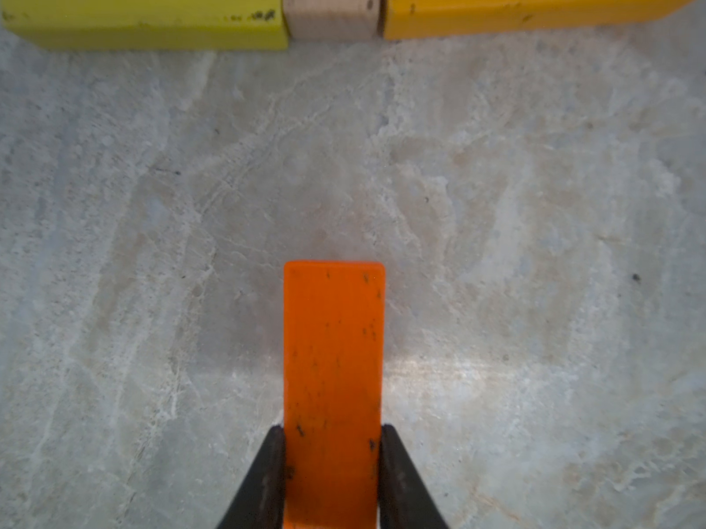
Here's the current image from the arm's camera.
Judging by depth only, is the tan brick @ (331, 18) nearer to the viewer than point (275, 251)? (yes/no)
Answer:
yes
How far into the scene is the yellow brick @ (144, 22), counting from the camera?
Answer:
3.5 in
Please compute the straight-line distance between the orange brick @ (333, 348) and the yellow brick @ (144, 22).
Answer:
4.3 in
